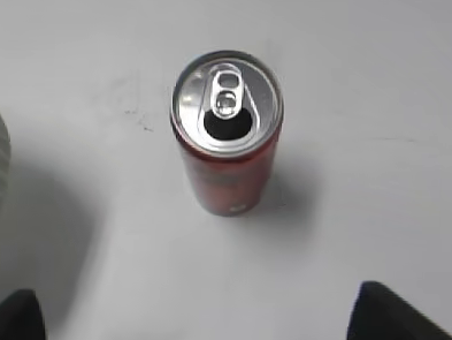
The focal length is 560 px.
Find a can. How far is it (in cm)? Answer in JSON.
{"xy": [228, 98], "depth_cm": 27.4}
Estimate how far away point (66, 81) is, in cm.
43.1
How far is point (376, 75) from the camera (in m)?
0.42
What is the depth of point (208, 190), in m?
0.33
